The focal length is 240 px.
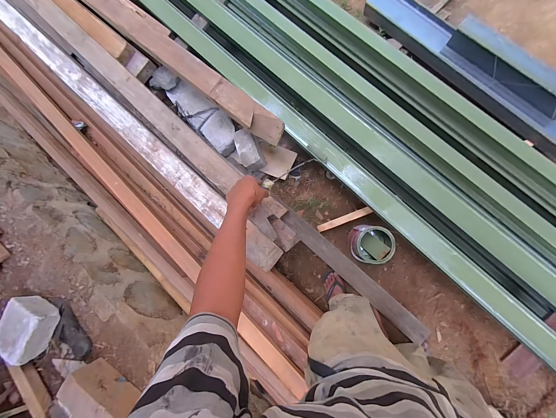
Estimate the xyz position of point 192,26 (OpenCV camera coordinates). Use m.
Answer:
(-0.468, -0.997, 1.314)

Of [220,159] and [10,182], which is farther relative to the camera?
[10,182]

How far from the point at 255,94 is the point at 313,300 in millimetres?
1092

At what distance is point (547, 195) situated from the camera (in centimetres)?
91.8

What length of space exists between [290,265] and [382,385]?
958 mm

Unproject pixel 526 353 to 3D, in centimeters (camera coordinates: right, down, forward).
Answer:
(91.4, 52.9, 87.9)

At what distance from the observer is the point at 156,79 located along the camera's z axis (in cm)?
142.6

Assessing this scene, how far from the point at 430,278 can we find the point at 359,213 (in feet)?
1.577

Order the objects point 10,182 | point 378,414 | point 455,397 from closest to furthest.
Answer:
point 378,414 → point 455,397 → point 10,182

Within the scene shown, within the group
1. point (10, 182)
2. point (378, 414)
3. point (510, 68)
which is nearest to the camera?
point (378, 414)

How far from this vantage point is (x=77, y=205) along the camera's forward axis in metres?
1.289

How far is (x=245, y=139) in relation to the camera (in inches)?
47.50

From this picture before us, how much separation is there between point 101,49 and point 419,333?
2.081 m

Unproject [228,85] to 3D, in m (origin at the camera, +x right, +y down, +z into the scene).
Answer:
(-0.208, -0.516, 0.999)

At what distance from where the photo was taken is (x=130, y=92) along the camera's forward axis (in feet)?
3.739

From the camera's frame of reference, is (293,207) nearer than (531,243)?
No

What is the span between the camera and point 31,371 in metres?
0.963

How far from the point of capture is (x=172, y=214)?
1247 millimetres

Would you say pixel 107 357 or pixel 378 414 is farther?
pixel 107 357

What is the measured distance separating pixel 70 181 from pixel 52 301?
72.6cm

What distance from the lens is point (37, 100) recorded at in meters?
1.465

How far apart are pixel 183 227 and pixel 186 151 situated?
40.7 cm

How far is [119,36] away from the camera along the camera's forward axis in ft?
4.486
